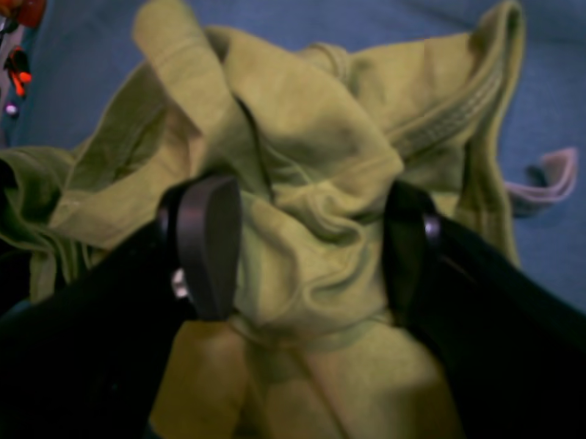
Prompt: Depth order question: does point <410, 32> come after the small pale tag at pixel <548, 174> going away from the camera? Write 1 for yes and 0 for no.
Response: 1

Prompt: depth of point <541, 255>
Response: 8.1 cm

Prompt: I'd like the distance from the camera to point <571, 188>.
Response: 7.8 cm

